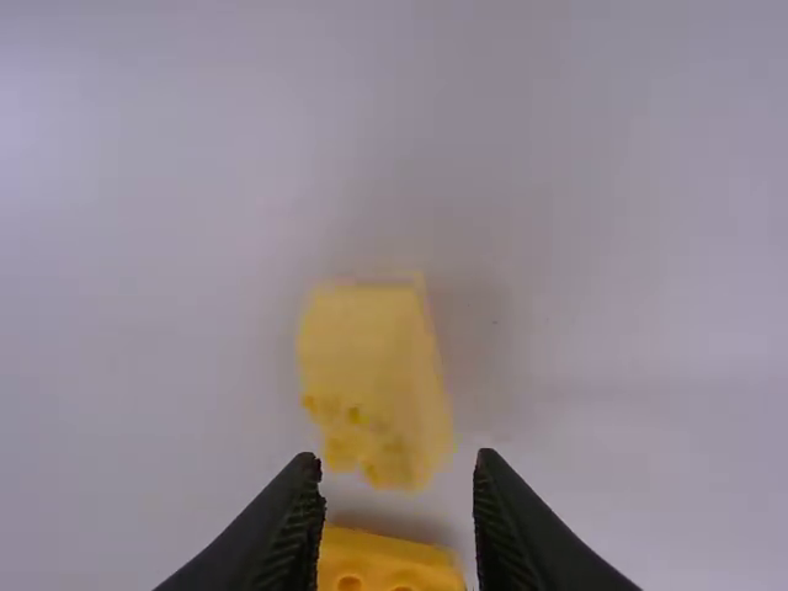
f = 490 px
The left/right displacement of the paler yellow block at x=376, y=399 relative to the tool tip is 0.6 cm left.
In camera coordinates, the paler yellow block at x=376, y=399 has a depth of 12.1 cm.
